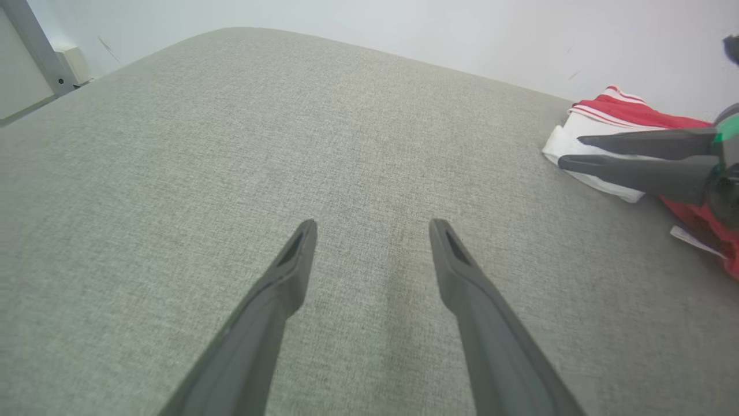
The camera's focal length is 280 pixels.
The surface at (345, 210) lies at roughly 17.0 centimeters from the camera.
The surface at (194, 285) and the surface at (282, 95) differ in depth, and the closer of them is the surface at (194, 285).
The distance between the lens and the surface at (676, 67) is 47.2 centimeters.
Of the two, the surface at (148, 110) and the surface at (328, 320), the one nearest the camera is the surface at (328, 320).
In this image, the depth of the surface at (155, 170) is roughly 17.2 centimeters.
The segment joining the surface at (155, 170) and the surface at (328, 320) has a length of 14.6 centimeters.
